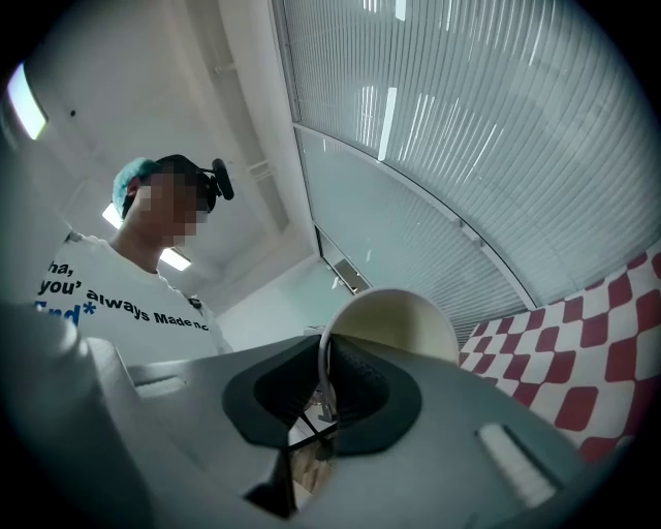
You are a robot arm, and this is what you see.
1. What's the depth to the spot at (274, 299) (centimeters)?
242.0 cm
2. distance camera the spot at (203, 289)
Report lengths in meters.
2.649 m
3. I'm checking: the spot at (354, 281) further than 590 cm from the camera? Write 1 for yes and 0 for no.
0
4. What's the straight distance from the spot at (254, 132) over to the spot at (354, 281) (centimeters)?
266.9 cm
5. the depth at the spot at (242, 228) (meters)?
2.564 m
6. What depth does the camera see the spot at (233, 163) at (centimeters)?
170.2 cm
